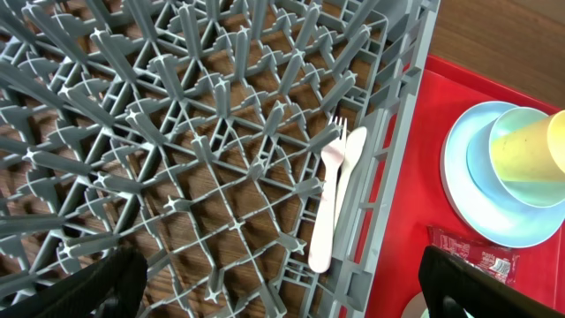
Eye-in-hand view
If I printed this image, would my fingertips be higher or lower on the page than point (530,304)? Higher.
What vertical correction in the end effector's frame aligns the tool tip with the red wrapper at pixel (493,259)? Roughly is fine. Down by 18 centimetres.
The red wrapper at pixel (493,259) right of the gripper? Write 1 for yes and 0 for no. 1
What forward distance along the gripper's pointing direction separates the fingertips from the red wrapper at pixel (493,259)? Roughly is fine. 18 centimetres.
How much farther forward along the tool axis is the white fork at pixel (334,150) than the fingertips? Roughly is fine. 21 centimetres.
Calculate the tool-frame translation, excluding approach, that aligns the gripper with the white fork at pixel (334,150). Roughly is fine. Right by 5 centimetres, down by 5 centimetres.
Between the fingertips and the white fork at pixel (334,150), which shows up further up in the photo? The white fork at pixel (334,150).
